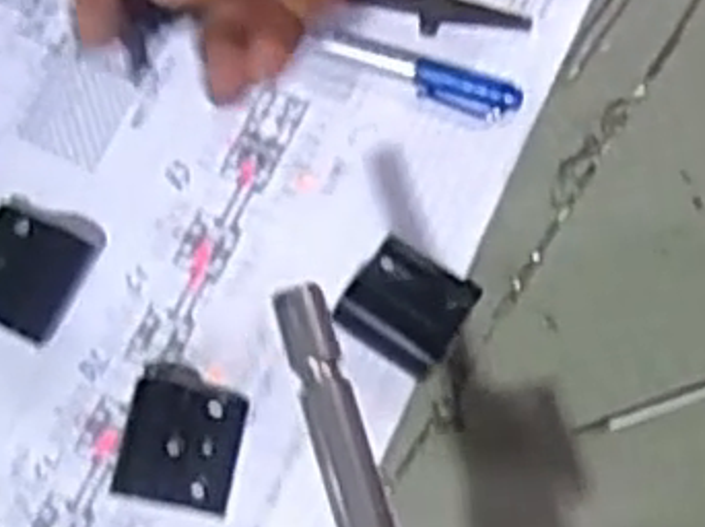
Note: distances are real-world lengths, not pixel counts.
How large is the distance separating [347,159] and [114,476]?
137 millimetres

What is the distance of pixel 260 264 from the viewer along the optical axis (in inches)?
18.55

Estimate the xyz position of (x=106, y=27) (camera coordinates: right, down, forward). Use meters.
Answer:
(-0.061, -0.058, 0.321)

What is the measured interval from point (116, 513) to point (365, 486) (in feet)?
0.626

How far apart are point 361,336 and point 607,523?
0.104 m

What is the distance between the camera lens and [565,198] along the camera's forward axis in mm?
481

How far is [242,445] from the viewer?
1.505 feet

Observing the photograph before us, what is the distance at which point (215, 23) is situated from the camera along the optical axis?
0.325 metres

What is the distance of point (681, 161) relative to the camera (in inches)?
19.07

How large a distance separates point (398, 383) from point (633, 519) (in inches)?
3.59

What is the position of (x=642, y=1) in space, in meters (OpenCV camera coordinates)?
(0.111, -0.101, 0.497)

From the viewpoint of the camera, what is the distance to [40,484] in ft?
1.493

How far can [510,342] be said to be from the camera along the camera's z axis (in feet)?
1.537

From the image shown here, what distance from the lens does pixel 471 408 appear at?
461mm

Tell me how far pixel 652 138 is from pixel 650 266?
4.8 centimetres

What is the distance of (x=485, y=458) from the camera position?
18.03 inches

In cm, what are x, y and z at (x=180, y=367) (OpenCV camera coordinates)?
(-6.0, 3.6, 46.6)

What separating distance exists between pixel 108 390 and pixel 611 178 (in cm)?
19.6
